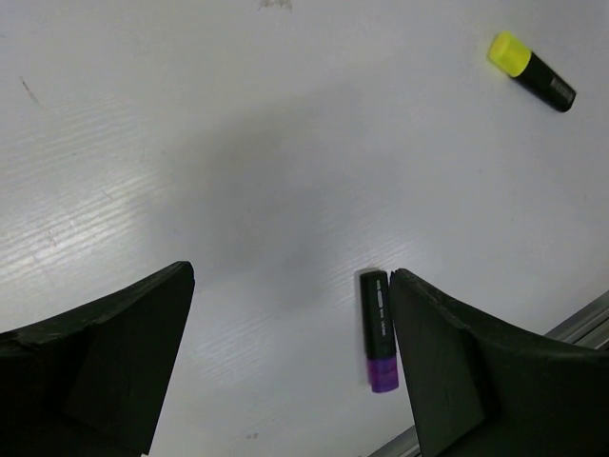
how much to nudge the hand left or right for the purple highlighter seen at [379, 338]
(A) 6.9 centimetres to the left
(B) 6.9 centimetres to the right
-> B
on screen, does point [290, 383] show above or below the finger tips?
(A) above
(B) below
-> B
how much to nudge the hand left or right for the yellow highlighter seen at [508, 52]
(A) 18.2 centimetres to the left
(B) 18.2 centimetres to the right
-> B
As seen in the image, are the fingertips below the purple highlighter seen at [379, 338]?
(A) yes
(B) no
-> B
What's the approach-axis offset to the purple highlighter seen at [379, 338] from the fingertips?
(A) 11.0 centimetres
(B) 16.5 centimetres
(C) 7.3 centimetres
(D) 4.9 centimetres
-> D
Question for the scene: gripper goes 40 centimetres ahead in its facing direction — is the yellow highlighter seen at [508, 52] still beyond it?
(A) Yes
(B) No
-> B
